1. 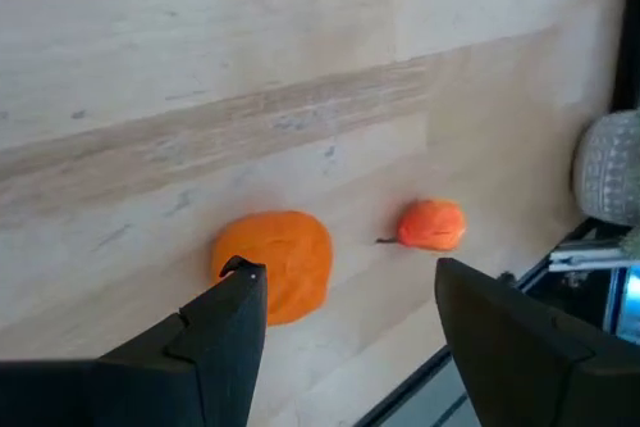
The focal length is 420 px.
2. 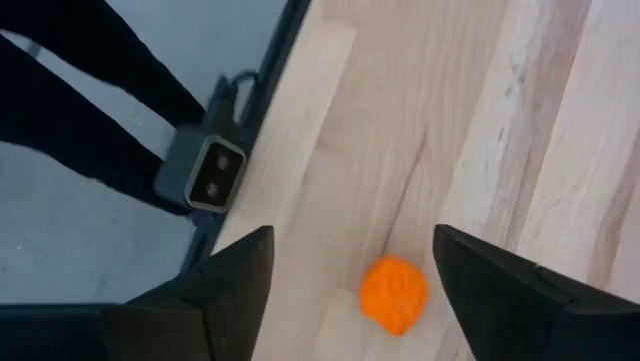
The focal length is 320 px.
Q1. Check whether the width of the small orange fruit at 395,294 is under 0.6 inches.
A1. no

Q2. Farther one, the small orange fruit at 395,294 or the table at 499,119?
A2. the table

